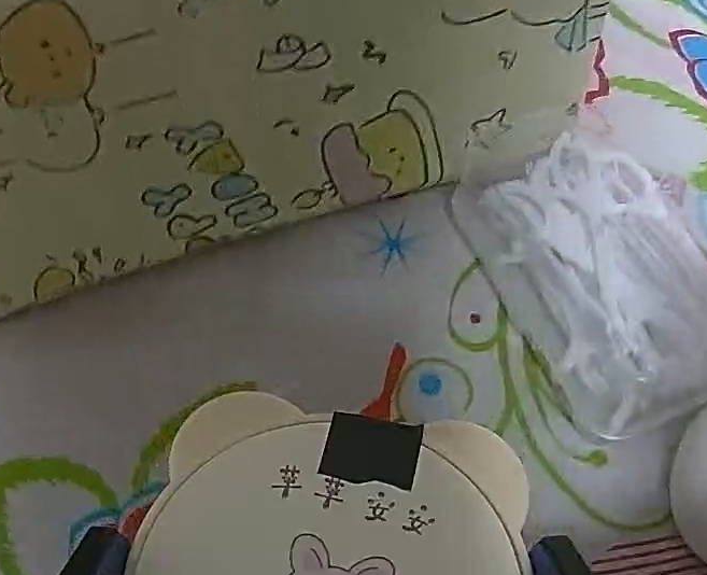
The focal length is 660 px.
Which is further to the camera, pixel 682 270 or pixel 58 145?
pixel 682 270

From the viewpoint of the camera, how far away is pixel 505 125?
0.573 feet

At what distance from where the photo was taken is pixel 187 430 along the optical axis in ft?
0.40

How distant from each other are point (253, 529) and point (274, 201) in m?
0.09

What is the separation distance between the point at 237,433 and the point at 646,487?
96 mm

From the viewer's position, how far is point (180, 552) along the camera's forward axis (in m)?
0.11

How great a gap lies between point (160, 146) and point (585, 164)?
0.378ft

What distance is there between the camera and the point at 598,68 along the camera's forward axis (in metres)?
0.24

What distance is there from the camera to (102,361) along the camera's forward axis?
161 millimetres

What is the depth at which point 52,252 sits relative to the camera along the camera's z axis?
0.496ft

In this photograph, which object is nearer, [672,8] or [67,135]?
[67,135]

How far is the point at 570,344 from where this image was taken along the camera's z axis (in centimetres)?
15.0

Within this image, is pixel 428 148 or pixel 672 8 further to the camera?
pixel 672 8

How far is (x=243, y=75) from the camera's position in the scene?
132mm

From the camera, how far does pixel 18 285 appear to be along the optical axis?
0.508ft

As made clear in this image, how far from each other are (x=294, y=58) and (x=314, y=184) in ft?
0.13

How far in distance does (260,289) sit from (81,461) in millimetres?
64

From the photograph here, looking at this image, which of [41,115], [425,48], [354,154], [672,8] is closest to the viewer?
[41,115]

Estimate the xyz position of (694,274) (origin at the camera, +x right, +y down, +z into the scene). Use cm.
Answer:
(9.0, -0.6, 15.9)

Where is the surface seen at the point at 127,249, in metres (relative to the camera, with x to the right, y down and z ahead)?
(-0.057, -0.011, 0.161)

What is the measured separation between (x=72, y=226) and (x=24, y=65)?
4.9 cm

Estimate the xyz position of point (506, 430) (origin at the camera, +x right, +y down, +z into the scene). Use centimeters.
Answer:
(3.6, 3.3, 15.0)

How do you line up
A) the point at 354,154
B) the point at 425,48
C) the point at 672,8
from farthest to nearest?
the point at 672,8 → the point at 354,154 → the point at 425,48
